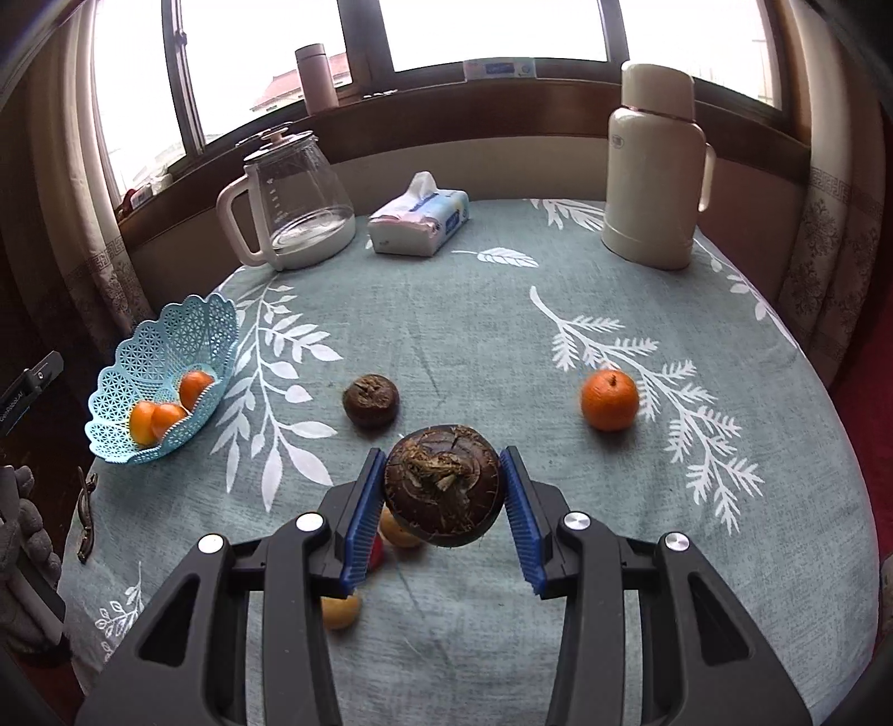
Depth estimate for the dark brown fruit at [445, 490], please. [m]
0.099 m.
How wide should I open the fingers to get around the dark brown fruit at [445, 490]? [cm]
3.9 cm.
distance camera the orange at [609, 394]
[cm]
19.0 cm.
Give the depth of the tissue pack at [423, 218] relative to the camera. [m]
0.387 m.
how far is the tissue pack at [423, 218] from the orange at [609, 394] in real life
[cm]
30.5 cm.
